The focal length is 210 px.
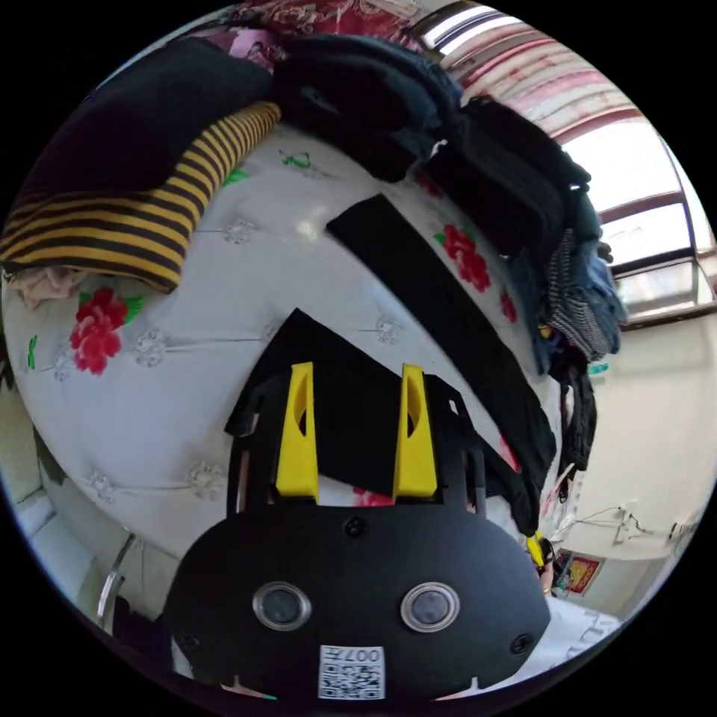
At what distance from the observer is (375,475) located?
185 mm

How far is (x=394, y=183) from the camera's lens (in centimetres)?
25.4

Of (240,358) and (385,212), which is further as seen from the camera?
(385,212)

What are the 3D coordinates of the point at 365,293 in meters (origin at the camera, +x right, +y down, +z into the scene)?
(0.005, -0.070, 0.203)

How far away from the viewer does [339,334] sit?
185 mm

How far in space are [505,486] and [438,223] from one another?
45.6 cm

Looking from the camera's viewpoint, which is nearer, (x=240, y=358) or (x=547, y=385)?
(x=240, y=358)

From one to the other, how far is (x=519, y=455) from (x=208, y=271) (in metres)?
0.54

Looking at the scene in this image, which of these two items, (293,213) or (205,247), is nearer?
(205,247)

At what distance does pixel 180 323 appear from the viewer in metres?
0.12

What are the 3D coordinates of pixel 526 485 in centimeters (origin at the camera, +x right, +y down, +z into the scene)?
(36.0, 26.1, 32.1)

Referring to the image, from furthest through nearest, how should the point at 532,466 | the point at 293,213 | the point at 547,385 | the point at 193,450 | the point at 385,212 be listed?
the point at 547,385 > the point at 532,466 > the point at 385,212 > the point at 293,213 > the point at 193,450

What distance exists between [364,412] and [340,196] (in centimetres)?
24.7

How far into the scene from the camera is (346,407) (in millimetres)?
181

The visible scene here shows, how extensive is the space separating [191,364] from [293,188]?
20.7 centimetres

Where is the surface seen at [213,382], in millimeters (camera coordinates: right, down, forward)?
(-109, 13, 133)

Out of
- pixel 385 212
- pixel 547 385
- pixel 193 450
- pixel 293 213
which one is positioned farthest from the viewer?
pixel 547 385

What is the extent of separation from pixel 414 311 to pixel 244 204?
0.21 metres

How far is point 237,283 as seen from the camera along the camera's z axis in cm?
14.7

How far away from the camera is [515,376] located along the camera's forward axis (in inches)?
12.94

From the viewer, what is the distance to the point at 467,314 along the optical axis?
27.9 centimetres

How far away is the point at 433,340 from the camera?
0.781 feet

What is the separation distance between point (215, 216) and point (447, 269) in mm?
292
